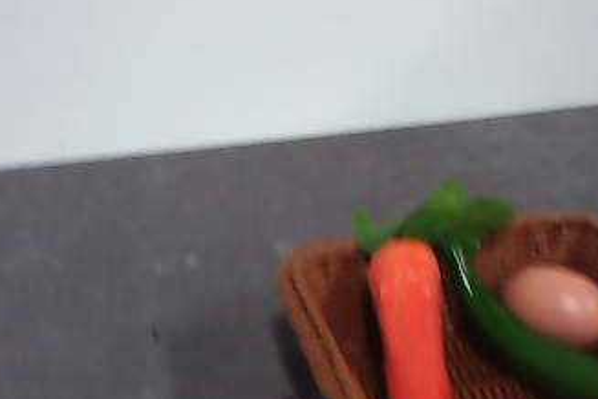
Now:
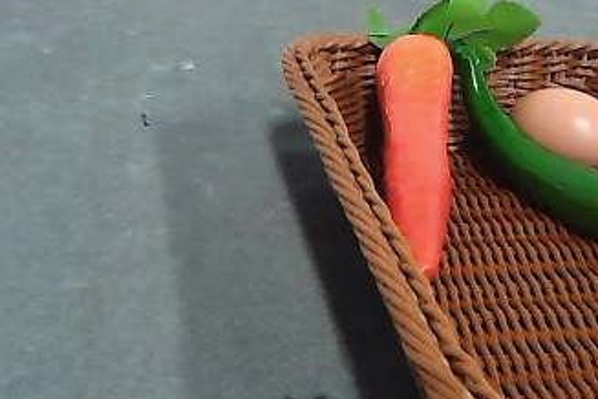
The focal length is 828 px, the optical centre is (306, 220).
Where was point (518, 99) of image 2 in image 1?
[506, 280]
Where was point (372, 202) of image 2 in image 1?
out of view
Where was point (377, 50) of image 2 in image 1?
[366, 256]
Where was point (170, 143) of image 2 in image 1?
[181, 358]
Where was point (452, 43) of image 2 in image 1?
[437, 238]
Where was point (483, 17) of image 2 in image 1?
[462, 212]
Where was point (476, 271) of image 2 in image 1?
out of view
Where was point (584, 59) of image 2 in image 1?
[564, 231]
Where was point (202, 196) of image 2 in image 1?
out of view
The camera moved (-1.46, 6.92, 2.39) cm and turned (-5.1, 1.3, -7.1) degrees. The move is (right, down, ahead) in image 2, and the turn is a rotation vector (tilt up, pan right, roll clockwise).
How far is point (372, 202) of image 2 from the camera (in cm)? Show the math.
Match in image 1: out of view, so can't triangulate
Depth by eye ≈ 29.6 cm
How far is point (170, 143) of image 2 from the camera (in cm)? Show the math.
Match in image 1: (181, 358)
Lens distortion: small
Without the rotation = (181, 358) rotated by (5.1, -1.3, 7.1) degrees = (152, 266)
Shift in y = 266 - 143 = 123 px
Pixels from centre = 266 - 220 = 46 px
Depth = (focal length · move down - pixels from centre · move ahead) / shift = (828 · 6.92 - 46 · 2.39) / 123 = (5729.76 - 109.94) / 123 = 5619.82 / 123 = 45.7 cm
